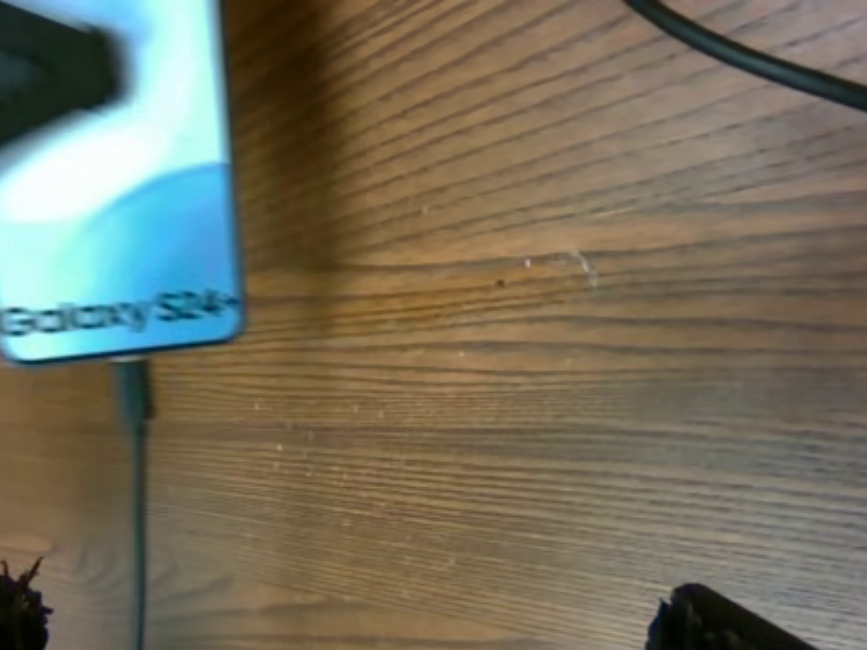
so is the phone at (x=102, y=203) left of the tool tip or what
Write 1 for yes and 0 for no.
1
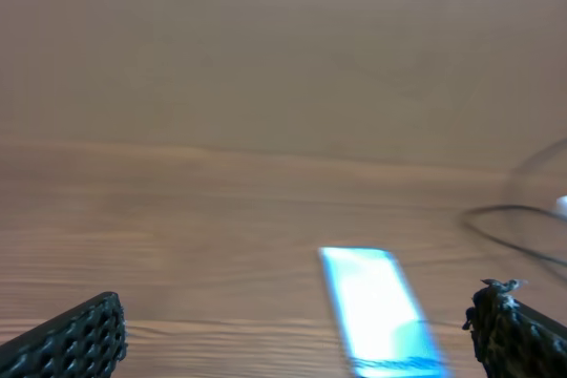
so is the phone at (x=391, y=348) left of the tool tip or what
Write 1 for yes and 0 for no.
0
